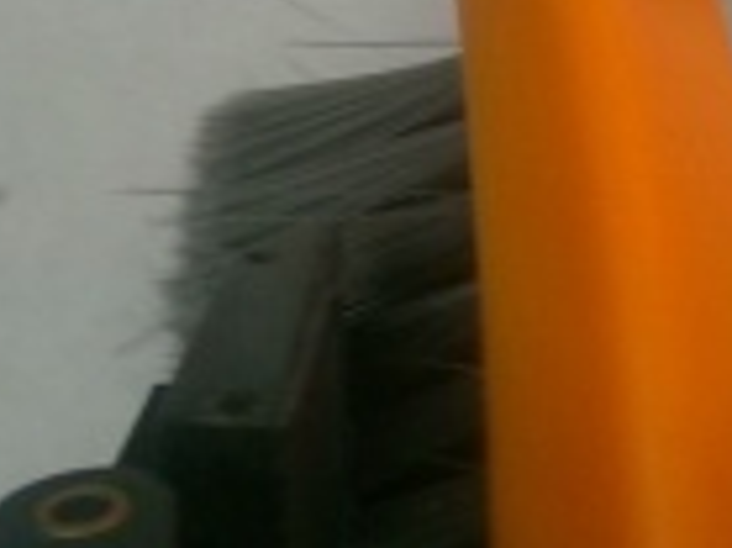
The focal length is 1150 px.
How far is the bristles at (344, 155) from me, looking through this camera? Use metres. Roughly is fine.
Looks like 0.15 m.
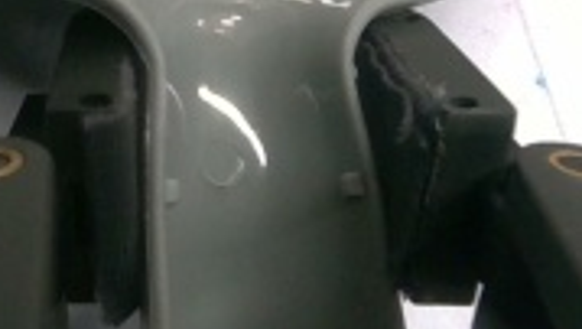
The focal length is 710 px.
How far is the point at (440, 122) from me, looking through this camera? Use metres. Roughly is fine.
Looks like 0.08 m.
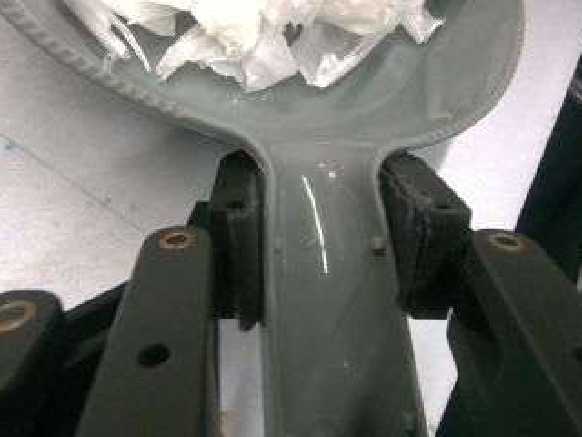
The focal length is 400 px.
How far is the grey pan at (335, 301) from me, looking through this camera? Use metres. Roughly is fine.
Looks like 0.08 m.
